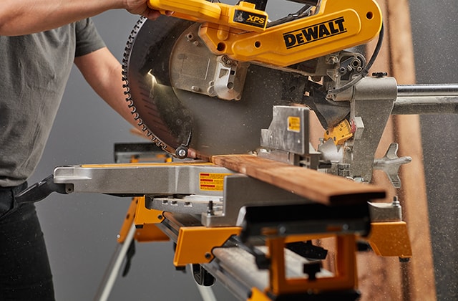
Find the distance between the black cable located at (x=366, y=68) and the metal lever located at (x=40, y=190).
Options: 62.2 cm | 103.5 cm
62.2 cm

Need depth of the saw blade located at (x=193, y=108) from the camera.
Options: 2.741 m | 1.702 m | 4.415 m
1.702 m

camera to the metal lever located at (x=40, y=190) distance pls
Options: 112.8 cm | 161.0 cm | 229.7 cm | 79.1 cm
161.0 cm

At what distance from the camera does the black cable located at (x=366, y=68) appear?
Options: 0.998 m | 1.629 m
1.629 m

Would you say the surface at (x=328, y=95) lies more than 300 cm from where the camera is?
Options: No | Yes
No

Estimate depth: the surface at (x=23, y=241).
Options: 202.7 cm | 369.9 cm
202.7 cm

